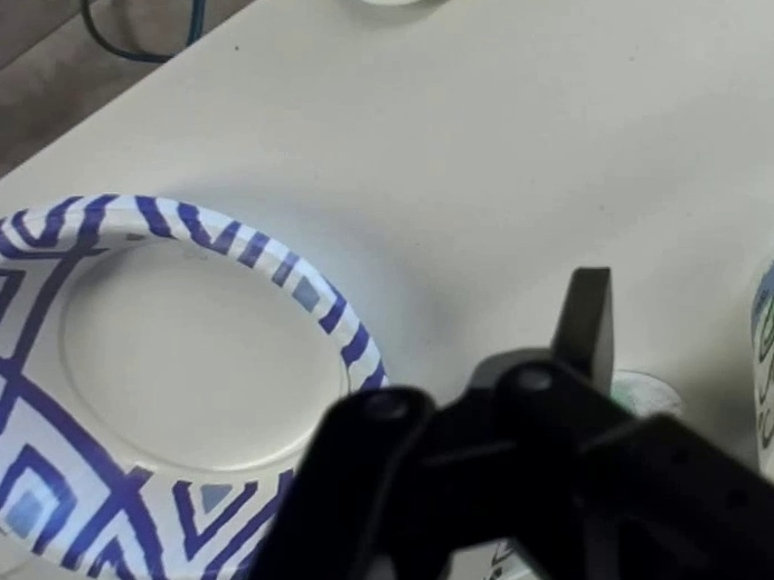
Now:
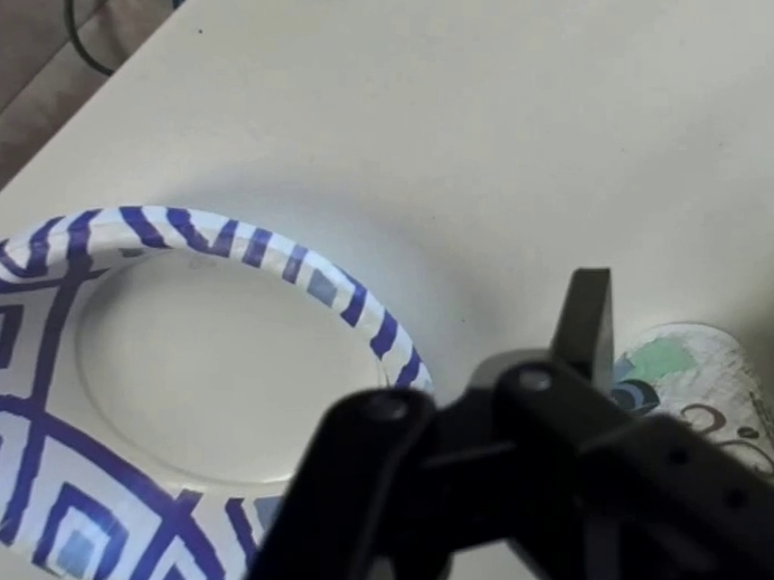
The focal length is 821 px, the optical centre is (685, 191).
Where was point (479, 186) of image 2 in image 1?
[464, 221]
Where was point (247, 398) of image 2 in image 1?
[214, 387]
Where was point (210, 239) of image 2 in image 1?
[213, 236]
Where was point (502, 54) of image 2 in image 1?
[504, 106]
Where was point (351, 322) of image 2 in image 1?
[327, 329]
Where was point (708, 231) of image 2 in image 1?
[666, 292]
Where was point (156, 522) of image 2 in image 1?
[104, 494]
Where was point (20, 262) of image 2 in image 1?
[35, 232]
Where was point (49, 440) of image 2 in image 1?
[20, 402]
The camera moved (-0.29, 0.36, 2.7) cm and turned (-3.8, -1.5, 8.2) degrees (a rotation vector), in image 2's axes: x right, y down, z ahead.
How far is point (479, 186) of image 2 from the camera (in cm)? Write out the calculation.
Match in image 1: (464, 221)
Lens distortion: small
With the camera's turn undone = (464, 221) rotated by (3.8, 1.5, -8.2) degrees = (490, 196)
Parallax in x = 490 - 479 = 11 px
Pixels from centre = 490 - 685 = -195 px
Depth = (focal length * move right - pixels from centre * move ahead) / parallax = (821 * (-0.29) - (-195) * 2.7) / 11 = (-238.09 - (-526.5)) / 11 = 288.41 / 11 = 26.2 cm
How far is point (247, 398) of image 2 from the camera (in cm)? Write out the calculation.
Match in image 1: (214, 387)
Lens distortion: small
With the camera's turn undone = (214, 387) rotated by (3.8, 1.5, -8.2) degrees = (277, 389)
Parallax in x = 277 - 247 = 30 px
Pixels from centre = 277 - 685 = -408 px
Depth = (focal length * move right - pixels from centre * move ahead) / parallax = (821 * (-0.29) - (-408) * 2.7) / 30 = (-238.09 - (-1101.6)) / 30 = 863.51 / 30 = 28.8 cm
